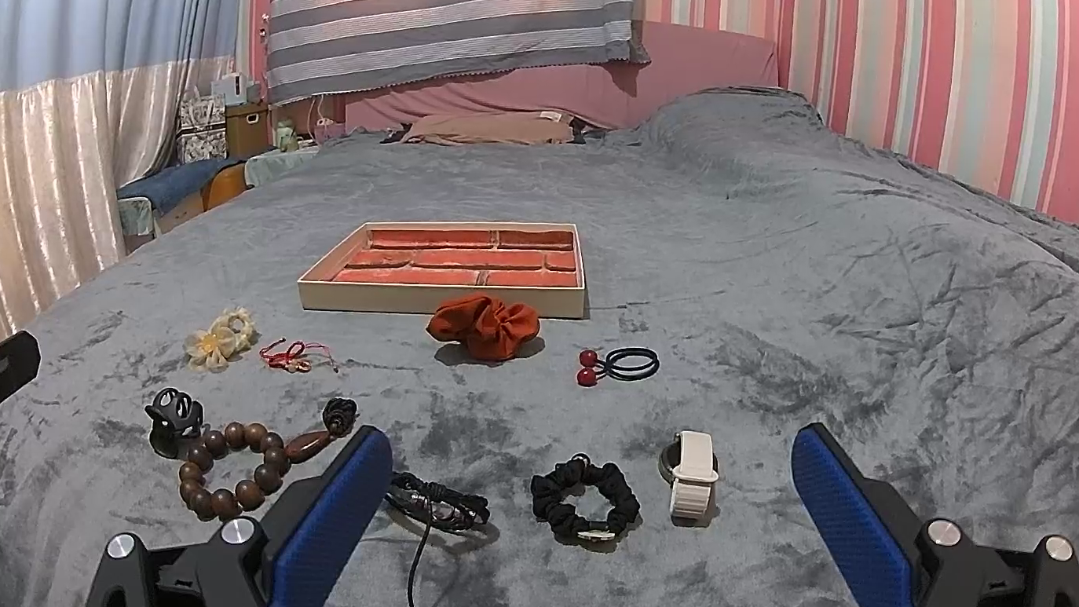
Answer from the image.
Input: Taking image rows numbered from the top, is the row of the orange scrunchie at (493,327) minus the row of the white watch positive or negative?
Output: Negative.
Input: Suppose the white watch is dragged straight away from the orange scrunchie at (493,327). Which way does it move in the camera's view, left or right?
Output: Right.
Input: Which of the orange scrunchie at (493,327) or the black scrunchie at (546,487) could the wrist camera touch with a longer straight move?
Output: The orange scrunchie.
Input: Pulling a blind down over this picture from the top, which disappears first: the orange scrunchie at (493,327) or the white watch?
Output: The orange scrunchie.
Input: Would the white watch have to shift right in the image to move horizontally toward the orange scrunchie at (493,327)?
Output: No.
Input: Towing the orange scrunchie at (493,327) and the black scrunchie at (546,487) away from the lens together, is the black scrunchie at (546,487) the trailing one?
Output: Yes.
